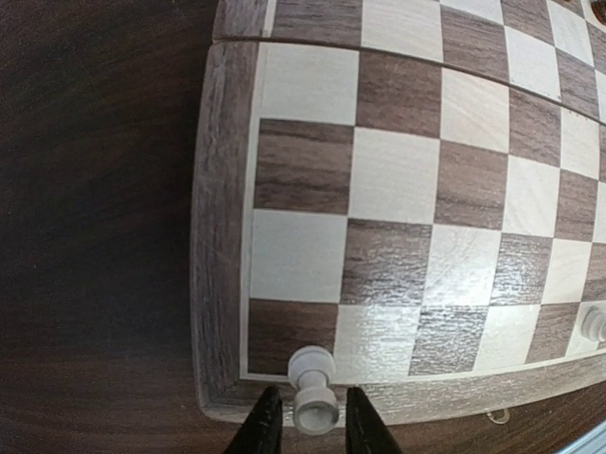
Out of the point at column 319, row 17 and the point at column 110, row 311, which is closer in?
The point at column 319, row 17
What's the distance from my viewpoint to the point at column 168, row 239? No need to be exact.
About 13 cm
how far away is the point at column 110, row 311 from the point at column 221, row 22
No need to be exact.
About 13 cm
